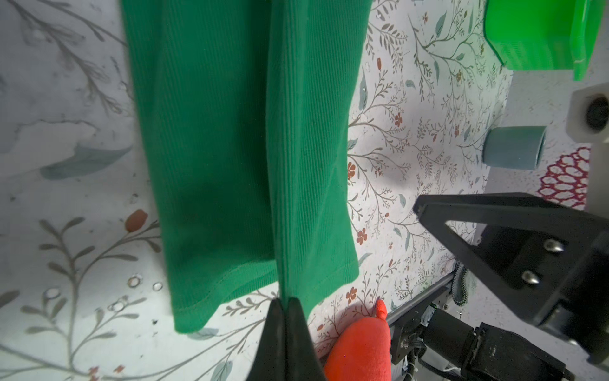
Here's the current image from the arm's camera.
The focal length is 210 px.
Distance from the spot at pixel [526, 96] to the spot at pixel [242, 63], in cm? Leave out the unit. 68.8
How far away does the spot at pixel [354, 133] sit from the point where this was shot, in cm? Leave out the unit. 18.9
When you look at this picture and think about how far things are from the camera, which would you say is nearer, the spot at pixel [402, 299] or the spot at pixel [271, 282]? spot at pixel [271, 282]
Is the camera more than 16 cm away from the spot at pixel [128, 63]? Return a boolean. False
